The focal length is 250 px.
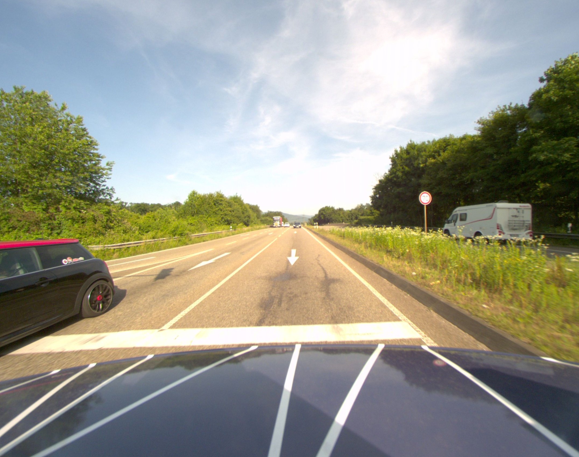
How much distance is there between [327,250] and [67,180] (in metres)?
16.1

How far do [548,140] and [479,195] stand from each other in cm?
1277

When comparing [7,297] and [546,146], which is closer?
[7,297]

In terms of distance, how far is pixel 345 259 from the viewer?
10.1 m

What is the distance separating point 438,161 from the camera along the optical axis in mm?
28305

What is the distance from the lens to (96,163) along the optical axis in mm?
18882

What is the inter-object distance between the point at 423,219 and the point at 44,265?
4574 cm

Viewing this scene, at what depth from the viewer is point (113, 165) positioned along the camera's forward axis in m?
19.6

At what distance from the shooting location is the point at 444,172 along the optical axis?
88.6 feet

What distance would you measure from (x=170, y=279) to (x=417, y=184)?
119 feet

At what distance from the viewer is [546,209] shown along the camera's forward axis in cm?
1290

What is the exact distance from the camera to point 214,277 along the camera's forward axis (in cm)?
802

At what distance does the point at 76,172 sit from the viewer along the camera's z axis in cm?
1657

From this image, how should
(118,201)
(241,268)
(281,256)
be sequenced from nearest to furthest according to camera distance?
(241,268), (281,256), (118,201)

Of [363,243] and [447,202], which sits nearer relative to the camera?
[363,243]

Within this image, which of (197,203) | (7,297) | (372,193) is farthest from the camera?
(372,193)

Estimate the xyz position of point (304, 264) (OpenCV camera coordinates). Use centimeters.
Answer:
(61, 137, 952)

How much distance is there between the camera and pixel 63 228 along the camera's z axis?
1582 cm

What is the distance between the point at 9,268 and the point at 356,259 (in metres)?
8.62

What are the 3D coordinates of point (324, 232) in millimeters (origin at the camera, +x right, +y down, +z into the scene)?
(4029, 495, 27954)

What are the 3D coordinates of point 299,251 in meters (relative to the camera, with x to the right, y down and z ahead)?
(0.61, 1.27, 13.74)

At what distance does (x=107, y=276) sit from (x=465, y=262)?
9.00 metres

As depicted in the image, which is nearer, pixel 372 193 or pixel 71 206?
pixel 71 206
